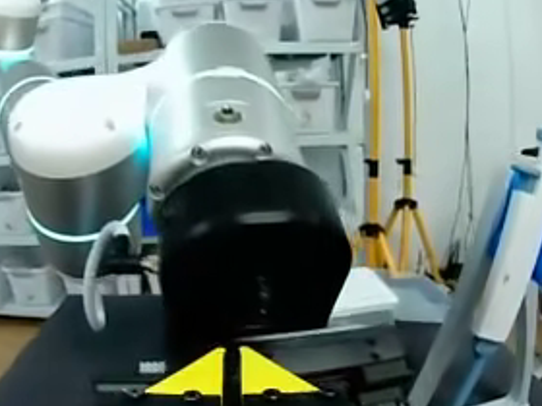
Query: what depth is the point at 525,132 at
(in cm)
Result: Depth: 245cm.
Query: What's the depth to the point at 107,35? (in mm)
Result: 1620mm.
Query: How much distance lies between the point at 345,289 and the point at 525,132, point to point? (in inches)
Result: Estimated: 103in.
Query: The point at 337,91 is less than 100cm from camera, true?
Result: No.
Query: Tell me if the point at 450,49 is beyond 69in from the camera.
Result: Yes.
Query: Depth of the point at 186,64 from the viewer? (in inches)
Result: Maybe 11in.
